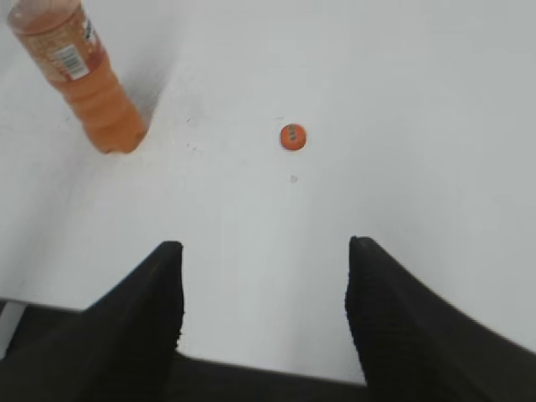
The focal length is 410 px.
<question>To point the jaws dead-on at the orange label, how much should they move horizontally and vertically in the gripper's frame? No need to be exact.</question>
<answer>17 cm to the left / 3 cm up</answer>
<question>Camera frame question: should the TCP go up or down to point at the bottle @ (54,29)?</question>
<answer>up</answer>
<question>Compute the distance from the fingertips to the small orange cap. No need to be exact.</question>
<answer>roughly 35 cm</answer>
<question>Check whether the bottle lies right of the TCP. (yes/no)</question>
<answer>no</answer>
